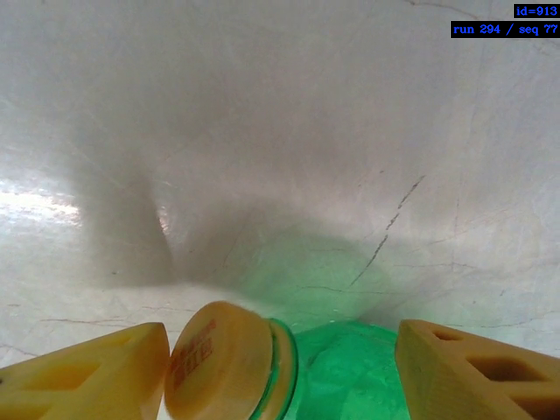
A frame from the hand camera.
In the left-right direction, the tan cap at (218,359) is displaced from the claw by 0.014 m to the left.
